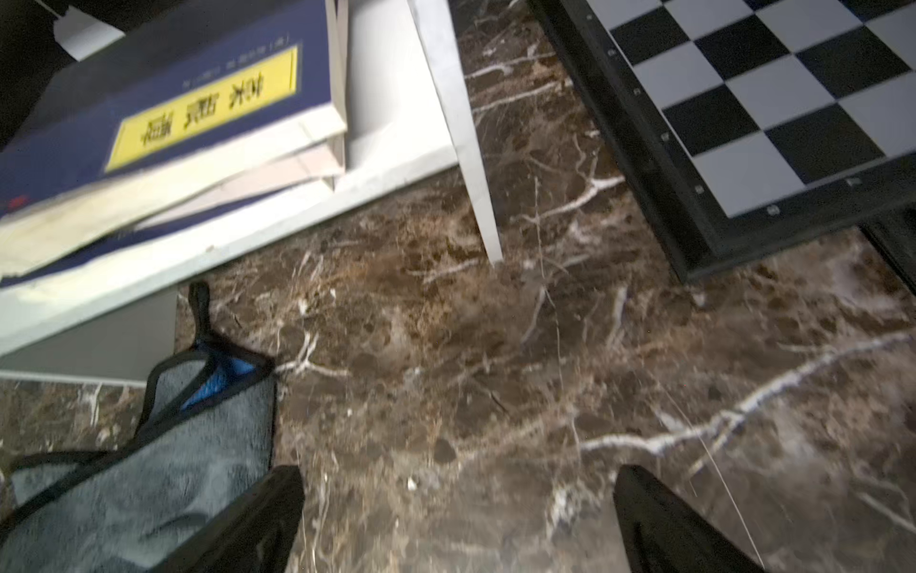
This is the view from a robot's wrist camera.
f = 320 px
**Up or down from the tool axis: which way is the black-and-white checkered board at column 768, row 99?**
Up.

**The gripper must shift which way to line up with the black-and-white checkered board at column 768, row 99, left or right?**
Right.

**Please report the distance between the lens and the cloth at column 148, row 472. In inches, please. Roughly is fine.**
About 10 inches.

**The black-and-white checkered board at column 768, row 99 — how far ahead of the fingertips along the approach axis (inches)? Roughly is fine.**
About 6 inches.

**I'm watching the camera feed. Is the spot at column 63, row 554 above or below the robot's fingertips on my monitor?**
Below.

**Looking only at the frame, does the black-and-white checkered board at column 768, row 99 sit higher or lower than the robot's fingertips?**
Higher.

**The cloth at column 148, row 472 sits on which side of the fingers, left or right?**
Left.

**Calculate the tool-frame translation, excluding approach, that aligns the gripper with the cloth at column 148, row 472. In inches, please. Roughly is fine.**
Left by 9 inches, down by 5 inches.

